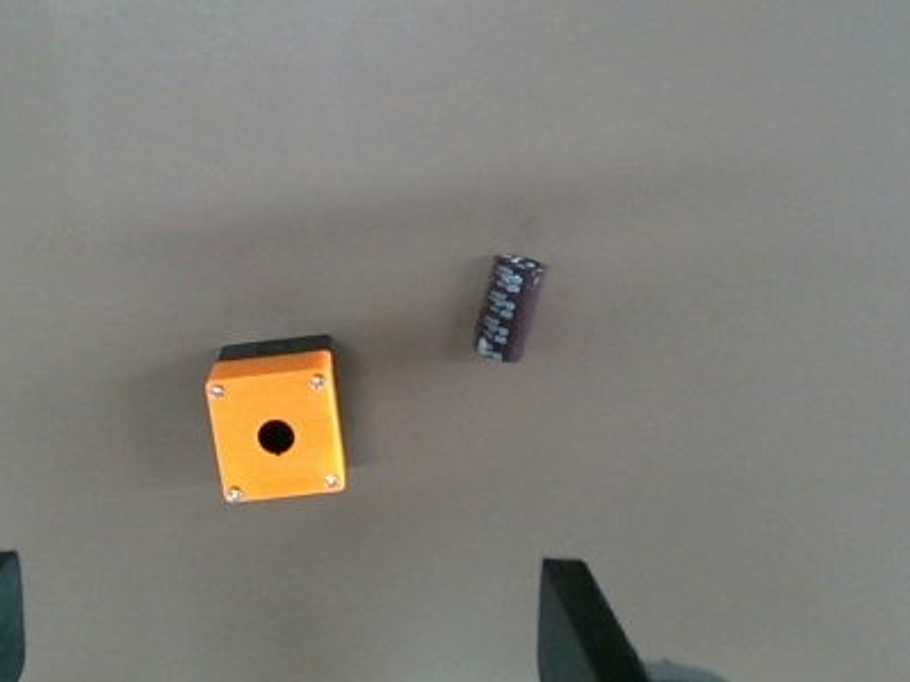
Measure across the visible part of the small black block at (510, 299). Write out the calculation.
True size ≈ 6.4 cm
Endpoints: (495, 359), (521, 257)
Size in the image = sqrt((521 - 495)^2 + (359 - 257)^2) = 105 px
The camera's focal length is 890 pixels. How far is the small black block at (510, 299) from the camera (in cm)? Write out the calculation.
Distance = focal length * true size / size in the image = 890 * 6.4 / 105 = 54.2 cm
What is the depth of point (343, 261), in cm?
55.1
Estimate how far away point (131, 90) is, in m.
0.526
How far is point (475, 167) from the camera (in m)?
0.537
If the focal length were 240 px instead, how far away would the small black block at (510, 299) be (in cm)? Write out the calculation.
Distance = focal length * true size / size in the image = 240 * 6.4 / 105 = 14.6 cm
